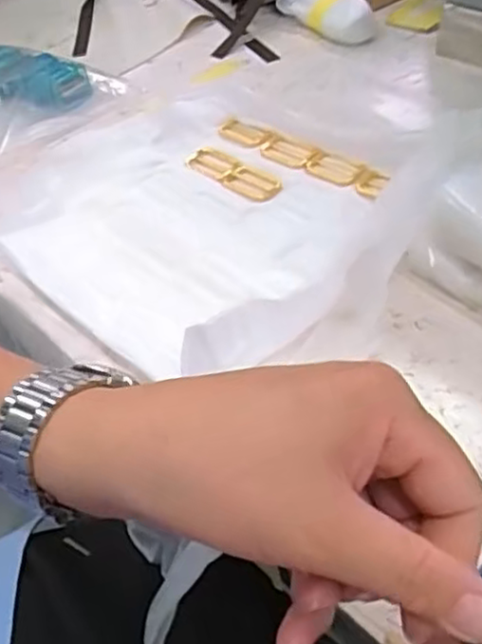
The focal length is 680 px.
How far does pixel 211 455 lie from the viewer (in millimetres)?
212

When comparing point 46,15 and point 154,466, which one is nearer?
point 154,466

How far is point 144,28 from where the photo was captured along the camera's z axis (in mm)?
772

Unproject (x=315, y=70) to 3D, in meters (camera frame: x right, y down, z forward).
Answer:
(0.073, -0.249, 0.670)

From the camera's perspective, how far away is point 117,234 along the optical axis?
50.5 centimetres

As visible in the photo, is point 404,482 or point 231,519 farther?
point 404,482

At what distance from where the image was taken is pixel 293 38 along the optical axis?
0.72 metres

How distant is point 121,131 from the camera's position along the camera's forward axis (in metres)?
0.59

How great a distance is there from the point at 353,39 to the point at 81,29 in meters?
0.34

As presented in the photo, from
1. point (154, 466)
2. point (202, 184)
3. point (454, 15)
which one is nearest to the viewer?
point (154, 466)

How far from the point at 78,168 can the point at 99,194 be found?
0.04 meters

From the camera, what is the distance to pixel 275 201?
531mm

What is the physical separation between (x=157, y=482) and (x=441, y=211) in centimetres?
28.4

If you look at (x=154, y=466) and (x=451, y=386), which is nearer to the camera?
(x=154, y=466)

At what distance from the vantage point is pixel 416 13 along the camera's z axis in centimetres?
73.2

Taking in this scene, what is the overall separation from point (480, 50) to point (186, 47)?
0.30 metres

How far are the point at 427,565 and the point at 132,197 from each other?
388 mm

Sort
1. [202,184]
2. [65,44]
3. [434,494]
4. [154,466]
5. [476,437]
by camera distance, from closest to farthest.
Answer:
[154,466] < [434,494] < [476,437] < [202,184] < [65,44]

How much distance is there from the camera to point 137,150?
22.22 inches

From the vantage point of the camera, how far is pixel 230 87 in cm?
64.4

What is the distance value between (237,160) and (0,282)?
8.62 inches

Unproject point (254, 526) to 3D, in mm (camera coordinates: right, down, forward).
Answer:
(4, 64, 216)

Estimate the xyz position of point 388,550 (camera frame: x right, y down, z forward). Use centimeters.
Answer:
(4.6, 7.2, 22.1)
